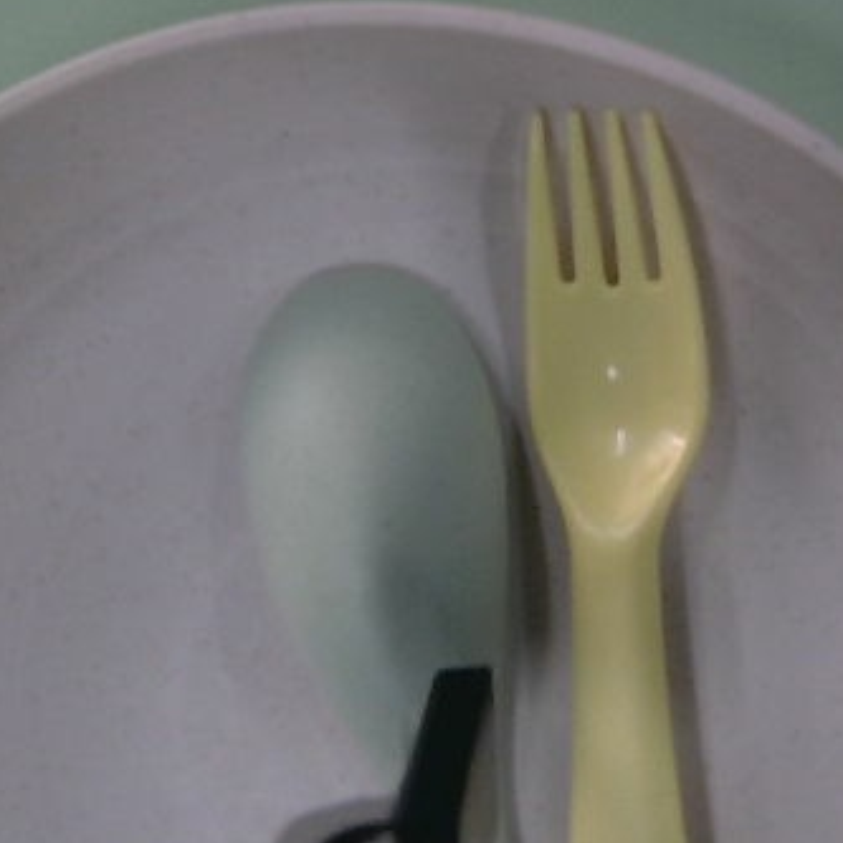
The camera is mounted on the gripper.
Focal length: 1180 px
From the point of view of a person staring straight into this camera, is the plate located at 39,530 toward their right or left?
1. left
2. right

2.

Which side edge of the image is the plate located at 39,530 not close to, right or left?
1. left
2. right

2.

